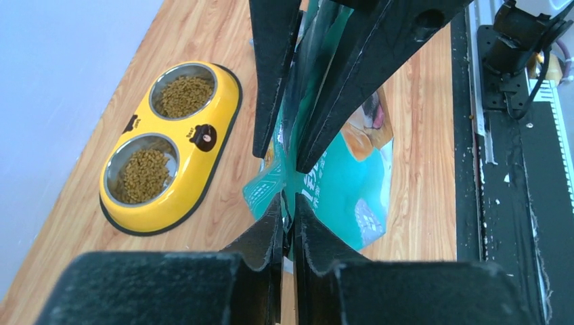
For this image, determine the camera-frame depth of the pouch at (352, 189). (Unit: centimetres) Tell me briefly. It's roughly 22.0 centimeters from the lens.
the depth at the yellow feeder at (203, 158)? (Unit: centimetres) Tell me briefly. I'd estimate 51.3 centimeters.
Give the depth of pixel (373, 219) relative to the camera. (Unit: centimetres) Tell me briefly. It's 23.4 centimeters away.
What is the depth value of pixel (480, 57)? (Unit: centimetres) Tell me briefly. Pixel (480, 57) sits about 54.3 centimeters away.
